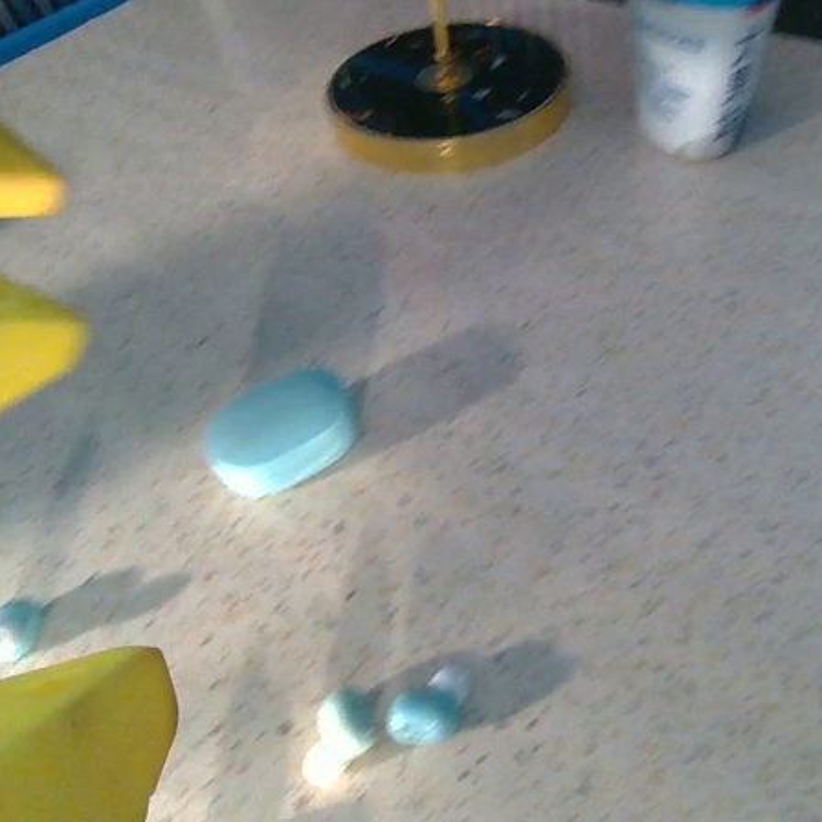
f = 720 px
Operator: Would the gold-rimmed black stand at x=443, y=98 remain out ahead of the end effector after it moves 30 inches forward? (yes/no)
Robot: No.
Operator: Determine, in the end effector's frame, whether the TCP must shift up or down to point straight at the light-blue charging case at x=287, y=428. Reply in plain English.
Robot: In the gripper's frame, pointing straight at the light-blue charging case at x=287, y=428 requires the gripper to move down.
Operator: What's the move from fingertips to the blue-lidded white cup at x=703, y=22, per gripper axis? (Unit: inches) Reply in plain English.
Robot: Estimate: 3.4 inches right, 3.5 inches up and 12.5 inches forward.
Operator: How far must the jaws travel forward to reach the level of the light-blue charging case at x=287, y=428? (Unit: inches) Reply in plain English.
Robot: Still 7.0 inches.
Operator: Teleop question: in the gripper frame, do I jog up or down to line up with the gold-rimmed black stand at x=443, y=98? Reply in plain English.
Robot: For pointing at the gold-rimmed black stand at x=443, y=98, the required vertical shift in the gripper's frame is up.
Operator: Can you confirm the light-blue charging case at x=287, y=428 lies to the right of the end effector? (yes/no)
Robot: No.
